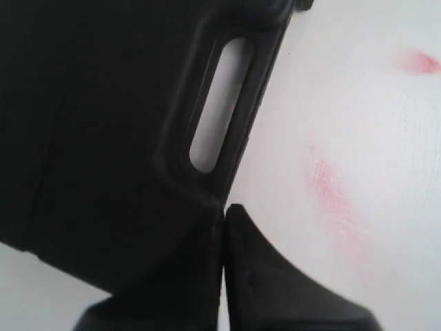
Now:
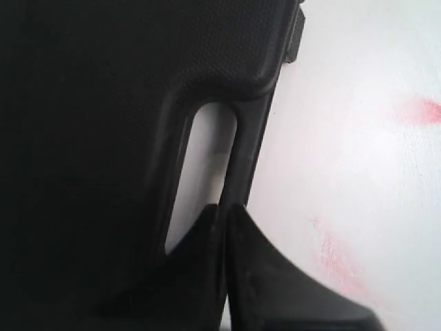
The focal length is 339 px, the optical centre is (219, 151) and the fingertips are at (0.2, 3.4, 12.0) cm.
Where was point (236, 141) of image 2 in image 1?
[250, 69]
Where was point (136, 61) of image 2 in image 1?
out of view
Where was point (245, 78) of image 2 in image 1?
[262, 8]
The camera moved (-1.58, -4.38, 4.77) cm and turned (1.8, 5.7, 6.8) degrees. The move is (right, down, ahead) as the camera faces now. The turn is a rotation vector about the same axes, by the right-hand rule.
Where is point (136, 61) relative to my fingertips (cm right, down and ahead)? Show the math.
Match in image 1: out of view, so can't triangulate
Depth ≈ 15.1 cm
Right of the camera = (x - centre x) · depth / focal length = (136 - 219) · 15.1 / 339 = -3.7 cm
Down from the camera = (y - centre y) · depth / focal length = (61 - 151) · 15.1 / 339 = -4.0 cm
Offset = (right, down, depth) - fingertips = (-3.7, -4.0, 15.1) - (0.2, 3.4, 12.0) = (-3.9, -7.4, 3.1) cm
Between the fingers? no
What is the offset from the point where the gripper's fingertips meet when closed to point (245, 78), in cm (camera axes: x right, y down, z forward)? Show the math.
Match in image 1: (262, 8)
Lens distortion: small
With the camera's turn undone = (262, 8) rotated by (-1.8, -5.7, -6.8) degrees = (212, 19)
Parallax in y = 19 - 78 = -59 px
Pixels from centre = 19 - 151 = -132 px
Depth = (focal length · move down - pixels from centre · move ahead) / parallax = (339 · (-4.38) - (-132) · 4.77) / (-59) = (-1484.82 - (-629.64)) / (-59) = -855.18 / (-59) = 14.5 cm
Right of the camera = (x - centre x) · depth / focal length = (245 - 219) · 14.5 / 339 = 1.1 cm
Down from the camera = (y - centre y) · depth / focal length = (78 - 151) · 14.5 / 339 = -3.1 cm
Offset = (right, down, depth) - fingertips = (1.1, -3.1, 14.5) - (0.2, 3.4, 12.0) = (0.9, -6.5, 2.5) cm
Between the fingers? no
